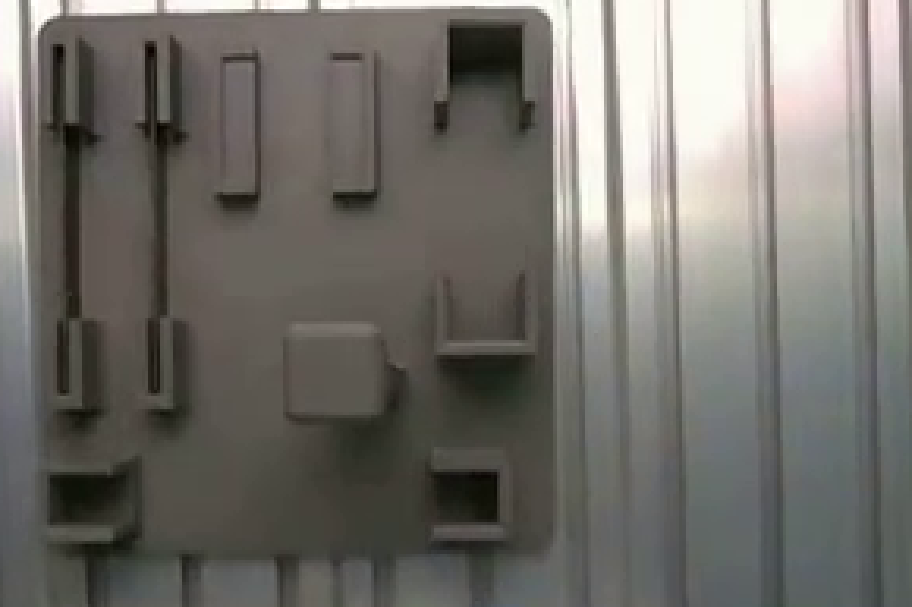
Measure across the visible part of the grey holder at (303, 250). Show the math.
True size ≈ 21.6 cm
Opposite edges: (294, 15), (298, 553)
Size in pixels = sqrt((298 - 294)^2 + (553 - 15)^2) = 538 px
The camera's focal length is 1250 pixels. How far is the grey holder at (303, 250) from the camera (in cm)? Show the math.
Depth = focal length * true size / size in pixels = 1250 * 21.6 / 538 = 50.2 cm
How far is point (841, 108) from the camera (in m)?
0.500
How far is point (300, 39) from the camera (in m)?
0.496
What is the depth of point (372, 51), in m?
0.488
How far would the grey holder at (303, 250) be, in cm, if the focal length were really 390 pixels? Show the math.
Depth = focal length * true size / size in pixels = 390 * 21.6 / 538 = 15.7 cm
